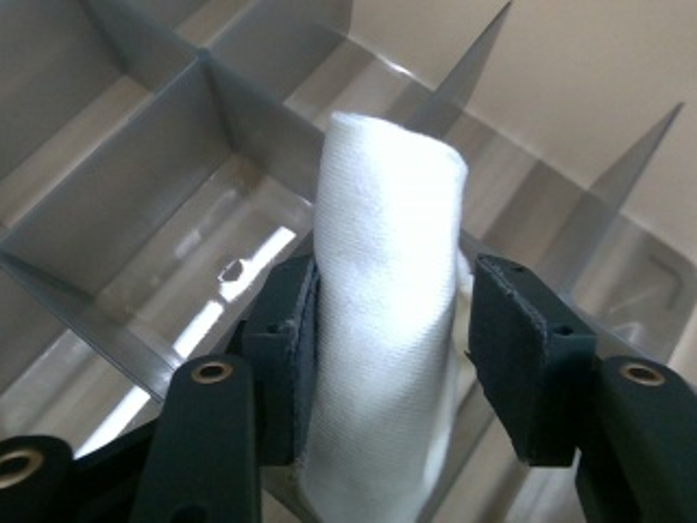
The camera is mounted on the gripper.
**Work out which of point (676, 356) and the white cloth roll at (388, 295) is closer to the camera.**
The white cloth roll at (388, 295).

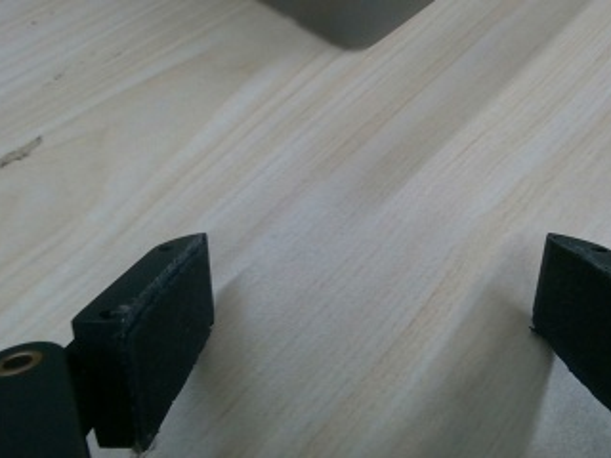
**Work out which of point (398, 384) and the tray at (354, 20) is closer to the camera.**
Point (398, 384).

